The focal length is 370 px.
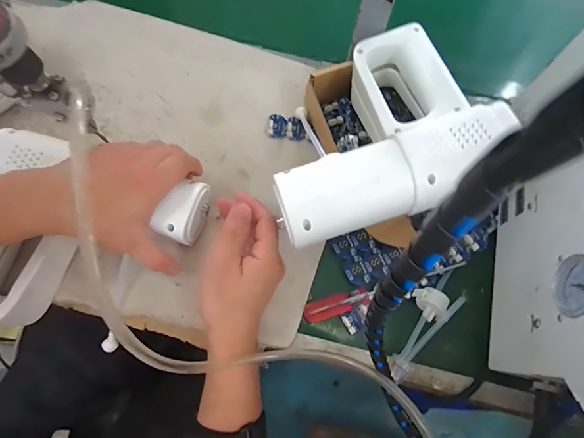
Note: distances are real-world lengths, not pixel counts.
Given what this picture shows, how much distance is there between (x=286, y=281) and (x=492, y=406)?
0.770ft

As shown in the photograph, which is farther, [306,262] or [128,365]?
[128,365]

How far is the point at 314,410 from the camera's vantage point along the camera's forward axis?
3.302ft

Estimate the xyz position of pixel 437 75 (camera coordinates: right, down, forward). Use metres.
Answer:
(0.136, -0.135, 0.348)

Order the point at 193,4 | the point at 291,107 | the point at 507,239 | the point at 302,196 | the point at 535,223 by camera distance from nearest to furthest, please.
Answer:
the point at 302,196 → the point at 535,223 → the point at 507,239 → the point at 291,107 → the point at 193,4

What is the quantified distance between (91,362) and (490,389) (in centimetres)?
45.6

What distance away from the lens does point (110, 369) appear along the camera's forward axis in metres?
0.47

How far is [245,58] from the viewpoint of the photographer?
1.489 feet

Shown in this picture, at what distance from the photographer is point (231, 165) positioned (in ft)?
1.39

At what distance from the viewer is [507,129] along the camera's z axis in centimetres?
30.6

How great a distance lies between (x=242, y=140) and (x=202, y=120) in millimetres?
54

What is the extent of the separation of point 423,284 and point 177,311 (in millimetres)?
249

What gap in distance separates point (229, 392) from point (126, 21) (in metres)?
0.46

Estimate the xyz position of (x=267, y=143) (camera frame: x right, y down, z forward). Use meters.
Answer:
(-0.029, -0.088, 0.430)

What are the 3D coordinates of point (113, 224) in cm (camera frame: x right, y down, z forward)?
(-14.8, 0.5, 30.8)

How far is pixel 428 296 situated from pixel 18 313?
380mm

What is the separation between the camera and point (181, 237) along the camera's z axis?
0.35m

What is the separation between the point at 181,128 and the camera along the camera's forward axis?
1.415 feet

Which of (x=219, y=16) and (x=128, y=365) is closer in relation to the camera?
(x=128, y=365)

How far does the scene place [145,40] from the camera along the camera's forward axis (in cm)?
46.3

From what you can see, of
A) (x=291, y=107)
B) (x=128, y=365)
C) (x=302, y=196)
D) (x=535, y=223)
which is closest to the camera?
(x=302, y=196)

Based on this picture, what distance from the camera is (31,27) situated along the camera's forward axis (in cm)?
46.1

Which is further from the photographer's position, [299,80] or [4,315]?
[299,80]
